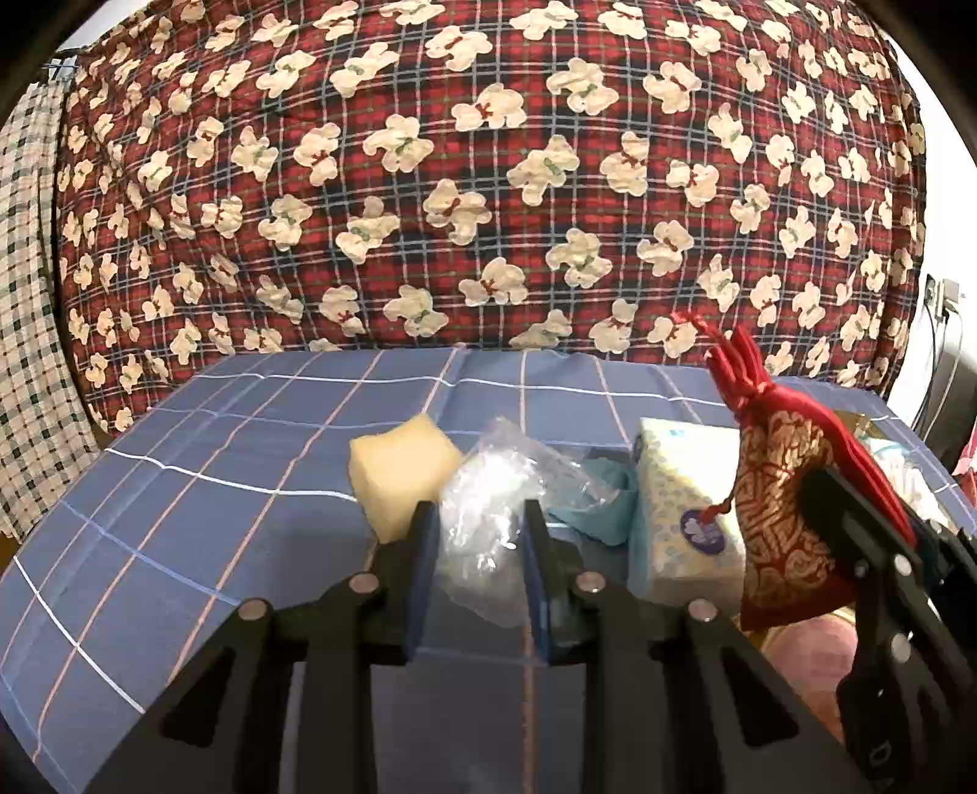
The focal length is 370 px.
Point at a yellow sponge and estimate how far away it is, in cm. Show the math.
Position in the image: (402, 467)
Edge pixels: (357, 499), (456, 447)
Span in pixels = √((456 - 357)² + (499 - 447)²) = 112 px
Physical span ≈ 6.7 cm
Depth = focal length · physical span / span in pixels = 370 · 6.7 / 112 = 22.1 cm
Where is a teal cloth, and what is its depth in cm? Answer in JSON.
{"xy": [609, 524], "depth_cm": 19.9}
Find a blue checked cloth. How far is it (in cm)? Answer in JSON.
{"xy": [205, 508], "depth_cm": 21.6}
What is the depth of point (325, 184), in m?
0.334
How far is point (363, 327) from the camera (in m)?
0.448
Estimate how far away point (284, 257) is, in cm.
38.6
